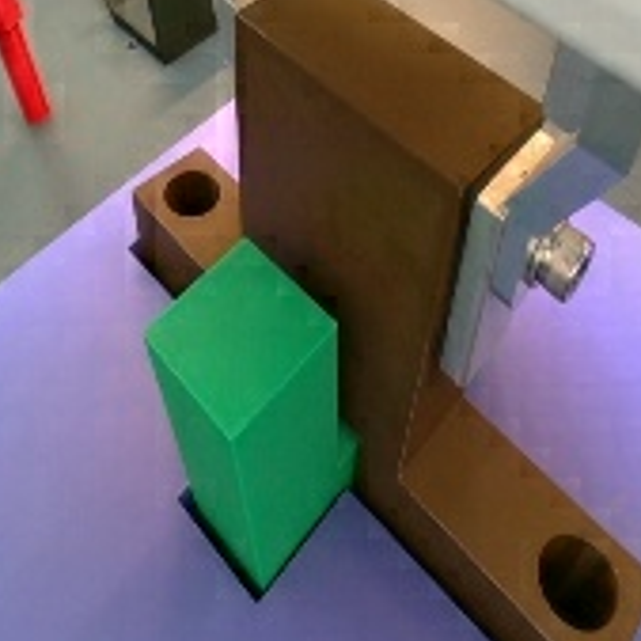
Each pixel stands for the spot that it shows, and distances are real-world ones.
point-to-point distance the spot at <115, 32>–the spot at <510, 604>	14 inches
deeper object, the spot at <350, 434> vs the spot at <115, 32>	The spot at <115, 32>
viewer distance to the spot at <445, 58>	5 inches
